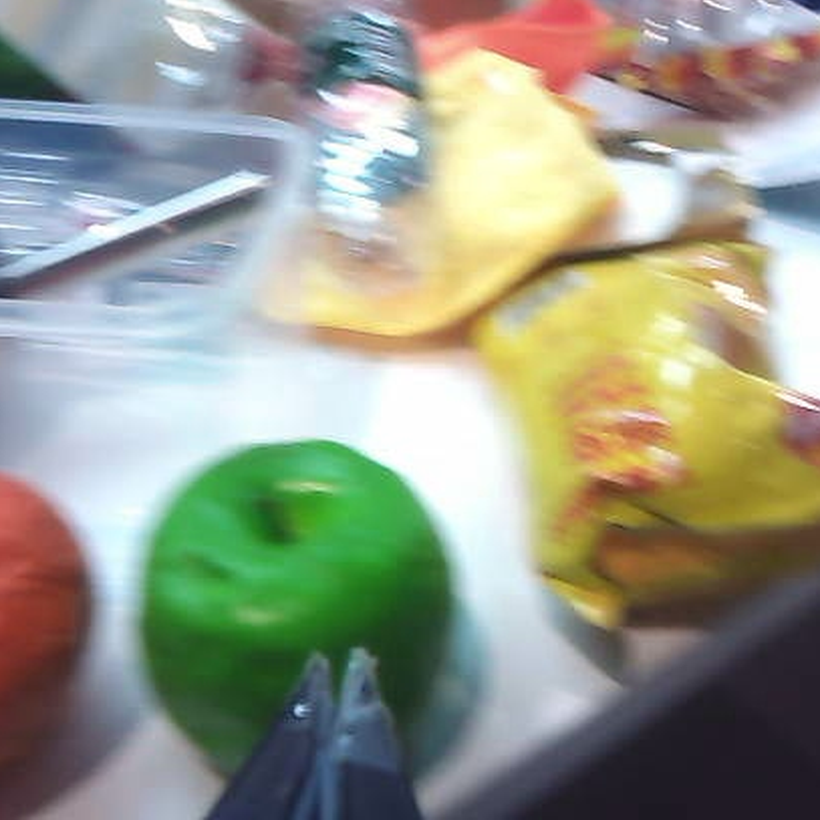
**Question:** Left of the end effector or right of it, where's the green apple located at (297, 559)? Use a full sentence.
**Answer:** The lateral correction needed for the green apple located at (297, 559) is to the left.

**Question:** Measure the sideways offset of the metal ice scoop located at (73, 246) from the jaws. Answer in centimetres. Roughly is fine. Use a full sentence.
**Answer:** The lateral move that lines the hand up with the metal ice scoop located at (73, 246) is 12 centimetres left.

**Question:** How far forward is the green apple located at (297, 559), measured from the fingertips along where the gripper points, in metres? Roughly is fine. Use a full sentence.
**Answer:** Looking down the gripper's axis, the fingertips are behind the green apple located at (297, 559) by 0.09 metres.

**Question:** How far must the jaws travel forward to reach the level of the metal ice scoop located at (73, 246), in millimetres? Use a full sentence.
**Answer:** The forward distance from the fingertips along the gripper's axis to the metal ice scoop located at (73, 246) is 229 millimetres.

